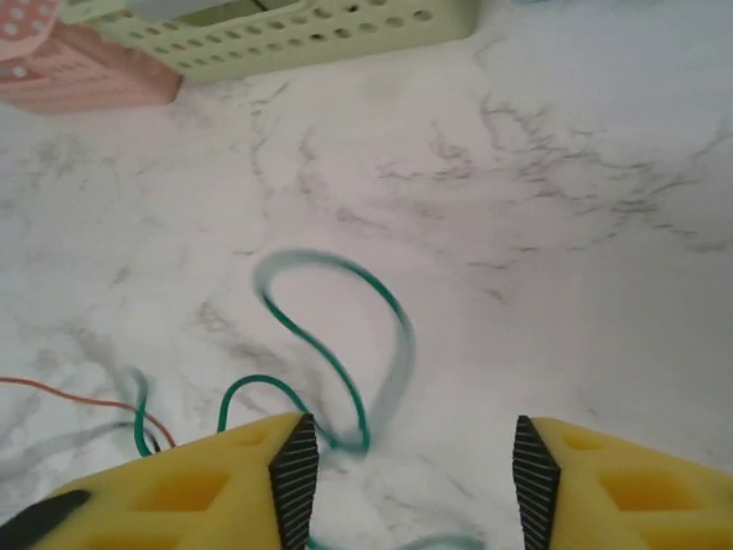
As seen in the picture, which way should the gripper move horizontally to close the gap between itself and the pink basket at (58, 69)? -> Left.
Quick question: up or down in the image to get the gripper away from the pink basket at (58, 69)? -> Down.
